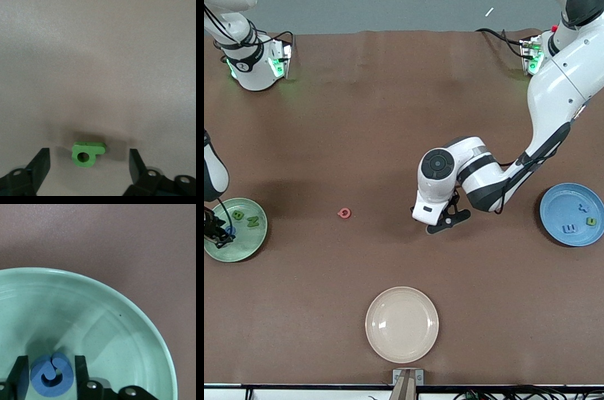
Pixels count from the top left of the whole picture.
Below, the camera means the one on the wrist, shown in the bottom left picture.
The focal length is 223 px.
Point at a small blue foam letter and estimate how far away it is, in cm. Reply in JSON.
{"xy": [51, 374], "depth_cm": 16.4}
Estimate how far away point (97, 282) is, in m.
0.139
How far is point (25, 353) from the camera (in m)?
0.164
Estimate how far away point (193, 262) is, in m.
0.163
